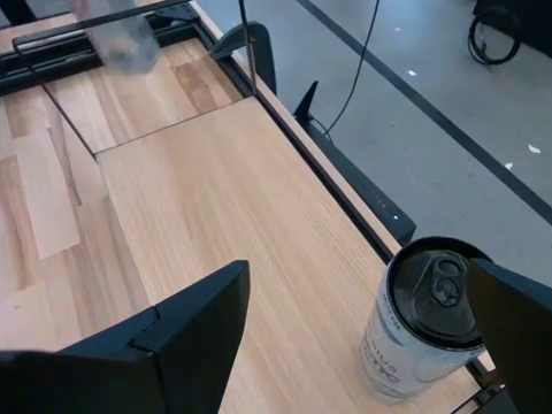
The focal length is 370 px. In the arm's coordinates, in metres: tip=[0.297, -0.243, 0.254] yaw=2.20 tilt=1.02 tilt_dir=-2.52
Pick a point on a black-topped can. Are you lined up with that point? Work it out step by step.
Black-topped can: pixel (423, 340)
Going straight down, the gripper lands at: (336, 408)
Error right in the image: about 0.030 m
Error up in the image: about -0.001 m
Image right, in the arm's axes = (cos(yaw), sin(yaw)) = (cos(2.20), sin(2.20)) = (-0.589, 0.808)
Image up, in the arm's axes = (-sin(yaw), cos(yaw)) = (-0.808, -0.589)
Move = error right * image right + error up * image up = 0.030 * (-0.589, 0.808) + (-0.001) * (-0.808, -0.589) = (-0.017, 0.025) m
Goal = tip + move = (0.297, -0.243) + (-0.017, 0.025) = (0.280, -0.218) m
Length of the move = sqrt((-0.017)^2 + 0.025^2) = 0.030 m
Lined up (within 0.02 m)? 0.030 >= 0.02, so no
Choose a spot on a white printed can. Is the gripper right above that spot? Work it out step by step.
White printed can: pixel (405, 362)
Going straight down, the gripper lands at: (336, 408)
Error right in the image: about 0.029 m
Error up in the image: about -0.001 m
Image right, in the arm's axes = (cos(yaw), sin(yaw)) = (cos(2.20), sin(2.20)) = (-0.589, 0.808)
Image up, in the arm's axes = (-sin(yaw), cos(yaw)) = (-0.808, -0.589)
Move = error right * image right + error up * image up = 0.029 * (-0.589, 0.808) + (-0.001) * (-0.808, -0.589) = (-0.016, 0.024) m
Goal = tip + move = (0.297, -0.243) + (-0.016, 0.024) = (0.281, -0.219) m
Length of the move = sqrt((-0.016)^2 + 0.024^2) = 0.029 m
Lined up (within 0.02 m)? 0.029 >= 0.02, so no
